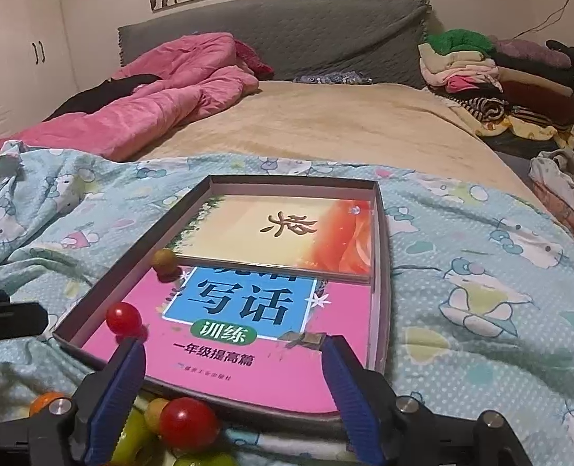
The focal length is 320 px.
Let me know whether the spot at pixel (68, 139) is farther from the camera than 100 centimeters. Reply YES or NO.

NO

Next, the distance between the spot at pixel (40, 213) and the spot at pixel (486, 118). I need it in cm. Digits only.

160.1

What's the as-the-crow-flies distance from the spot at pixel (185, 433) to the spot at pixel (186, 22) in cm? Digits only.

232.9

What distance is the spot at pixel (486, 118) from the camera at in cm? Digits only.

118.9

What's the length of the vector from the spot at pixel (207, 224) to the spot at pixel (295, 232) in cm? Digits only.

9.9

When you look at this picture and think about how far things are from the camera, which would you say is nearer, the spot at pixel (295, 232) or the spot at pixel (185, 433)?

spot at pixel (185, 433)

